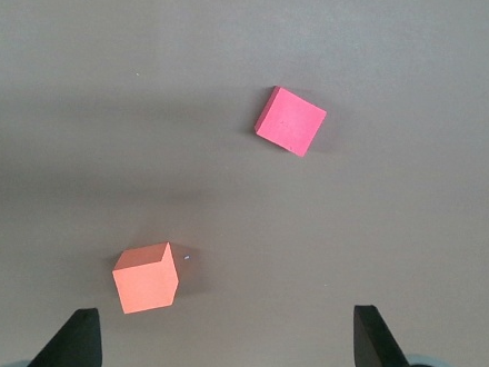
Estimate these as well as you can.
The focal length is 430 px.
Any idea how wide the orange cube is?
Around 0.083 m, I'd say.

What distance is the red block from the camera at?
Roughly 0.493 m.

